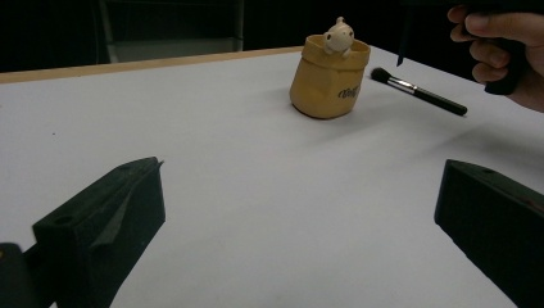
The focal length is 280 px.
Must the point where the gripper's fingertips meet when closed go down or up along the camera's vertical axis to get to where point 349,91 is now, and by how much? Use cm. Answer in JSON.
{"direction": "up", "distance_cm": 7.8}

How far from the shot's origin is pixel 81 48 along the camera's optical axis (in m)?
1.41

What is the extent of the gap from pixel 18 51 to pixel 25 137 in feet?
4.96

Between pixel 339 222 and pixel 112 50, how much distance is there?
5.338ft

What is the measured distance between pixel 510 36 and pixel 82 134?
1.279 feet

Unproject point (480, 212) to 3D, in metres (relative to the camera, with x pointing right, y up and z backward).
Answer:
(0.057, -0.016, -0.075)

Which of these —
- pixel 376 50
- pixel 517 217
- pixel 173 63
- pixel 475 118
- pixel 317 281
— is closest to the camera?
pixel 517 217

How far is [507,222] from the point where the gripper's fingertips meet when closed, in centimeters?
6.7

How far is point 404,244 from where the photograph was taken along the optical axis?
18.9 centimetres

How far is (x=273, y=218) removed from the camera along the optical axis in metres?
0.20

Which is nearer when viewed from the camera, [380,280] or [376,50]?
[380,280]

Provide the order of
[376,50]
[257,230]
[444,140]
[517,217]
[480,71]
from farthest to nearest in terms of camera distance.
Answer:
1. [376,50]
2. [444,140]
3. [480,71]
4. [257,230]
5. [517,217]

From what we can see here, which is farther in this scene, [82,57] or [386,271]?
[82,57]

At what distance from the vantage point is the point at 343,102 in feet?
1.04

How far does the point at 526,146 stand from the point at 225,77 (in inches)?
15.20

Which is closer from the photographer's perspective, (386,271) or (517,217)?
(517,217)

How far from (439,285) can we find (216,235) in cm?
14.0

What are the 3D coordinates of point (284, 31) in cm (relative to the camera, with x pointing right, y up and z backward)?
(8.0, 83.8, -189.3)

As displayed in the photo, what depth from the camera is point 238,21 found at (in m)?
1.70

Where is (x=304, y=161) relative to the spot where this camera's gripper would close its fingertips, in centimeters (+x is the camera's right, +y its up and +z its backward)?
(2.0, 0.2, -14.2)

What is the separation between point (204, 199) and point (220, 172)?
0.107 feet

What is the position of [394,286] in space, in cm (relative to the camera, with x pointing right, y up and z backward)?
(7.2, -7.8, -16.3)

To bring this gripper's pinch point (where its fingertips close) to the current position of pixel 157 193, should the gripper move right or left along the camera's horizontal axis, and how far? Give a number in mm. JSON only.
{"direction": "left", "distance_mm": 42}

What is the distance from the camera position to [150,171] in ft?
0.25

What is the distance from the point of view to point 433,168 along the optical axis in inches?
10.54

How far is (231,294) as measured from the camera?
14.9 centimetres

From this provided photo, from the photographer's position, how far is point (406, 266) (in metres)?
0.17
